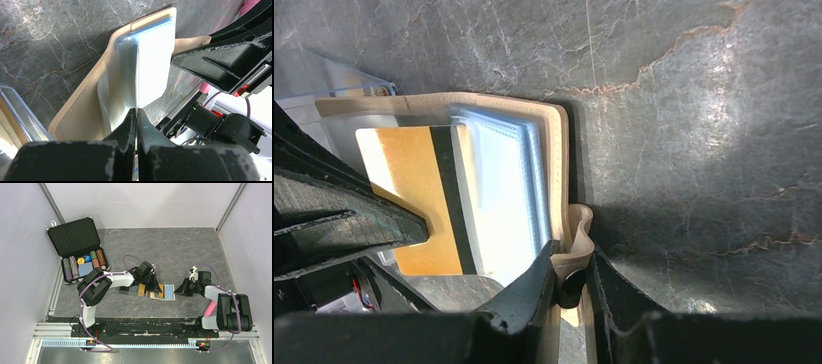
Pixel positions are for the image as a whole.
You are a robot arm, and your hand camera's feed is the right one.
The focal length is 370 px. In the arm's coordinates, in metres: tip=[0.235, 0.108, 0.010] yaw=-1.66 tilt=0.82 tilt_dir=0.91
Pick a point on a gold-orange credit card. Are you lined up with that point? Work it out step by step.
Gold-orange credit card: at (406, 191)
Going straight down, the gripper lands at: (574, 245)
Error right in the image ~ -0.088 m
Error up in the image ~ 0.007 m
Image right, in the arm's axes = (cos(yaw), sin(yaw)) = (cos(-1.66), sin(-1.66)) = (-0.089, -0.996)
Image up, in the arm's axes = (-sin(yaw), cos(yaw)) = (0.996, -0.089)
Move = error right * image right + error up * image up = -0.088 * (-0.089, -0.996) + 0.007 * (0.996, -0.089) = (0.015, 0.087) m
Target = tip + move = (0.235, 0.108) + (0.015, 0.087) = (0.250, 0.195) m
Length of the move = sqrt(0.015**2 + 0.087**2) = 0.088 m
Lined up (within 0.02 m)? 0.088 >= 0.02, so no
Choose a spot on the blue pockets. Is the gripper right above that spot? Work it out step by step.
Blue pockets: at (505, 194)
Going straight down, the gripper lands at: (574, 245)
Error right in the image ~ -0.036 m
Error up in the image ~ 0.014 m
Image right, in the arm's axes = (cos(yaw), sin(yaw)) = (cos(-1.66), sin(-1.66)) = (-0.089, -0.996)
Image up, in the arm's axes = (-sin(yaw), cos(yaw)) = (0.996, -0.089)
Move = error right * image right + error up * image up = -0.036 * (-0.089, -0.996) + 0.014 * (0.996, -0.089) = (0.017, 0.035) m
Target = tip + move = (0.235, 0.108) + (0.017, 0.035) = (0.252, 0.143) m
Length of the move = sqrt(0.017**2 + 0.035**2) = 0.039 m
Lined up (within 0.02 m)? 0.039 >= 0.02, so no
